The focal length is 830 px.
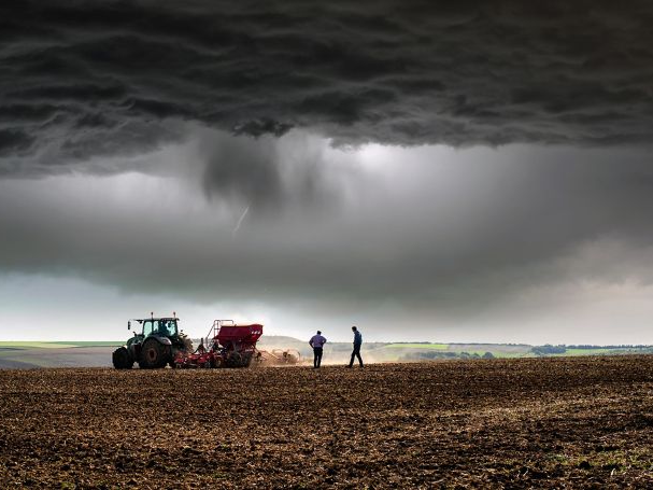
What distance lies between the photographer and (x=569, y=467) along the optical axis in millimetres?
15961

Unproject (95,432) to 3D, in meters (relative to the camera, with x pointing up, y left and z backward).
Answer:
(-4.95, 6.11, -21.75)

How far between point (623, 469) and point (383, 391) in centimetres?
1526

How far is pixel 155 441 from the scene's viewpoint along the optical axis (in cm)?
2038

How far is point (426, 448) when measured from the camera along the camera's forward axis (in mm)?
18546

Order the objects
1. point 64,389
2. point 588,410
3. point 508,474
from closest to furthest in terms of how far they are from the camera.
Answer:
point 508,474 → point 588,410 → point 64,389

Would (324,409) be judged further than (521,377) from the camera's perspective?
No

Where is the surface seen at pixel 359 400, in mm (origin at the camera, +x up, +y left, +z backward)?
(-5192, -1110, -27958)

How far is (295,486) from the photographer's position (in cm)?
1557

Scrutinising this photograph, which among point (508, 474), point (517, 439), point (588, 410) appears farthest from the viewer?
point (588, 410)

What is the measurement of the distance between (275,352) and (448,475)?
37.2 metres

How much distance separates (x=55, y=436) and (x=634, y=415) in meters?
14.9

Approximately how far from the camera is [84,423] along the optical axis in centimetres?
2343

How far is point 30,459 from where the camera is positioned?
1841cm

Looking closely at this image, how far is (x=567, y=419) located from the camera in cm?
2179

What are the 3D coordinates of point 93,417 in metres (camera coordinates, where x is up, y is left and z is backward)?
(-5.20, 7.04, -24.82)

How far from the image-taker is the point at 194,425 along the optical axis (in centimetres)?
2302

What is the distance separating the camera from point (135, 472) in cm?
1699

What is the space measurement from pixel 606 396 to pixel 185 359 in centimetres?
2781

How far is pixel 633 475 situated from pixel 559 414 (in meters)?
7.70

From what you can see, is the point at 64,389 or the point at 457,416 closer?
the point at 457,416

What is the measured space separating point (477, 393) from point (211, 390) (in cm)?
1010

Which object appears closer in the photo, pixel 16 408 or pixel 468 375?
pixel 16 408
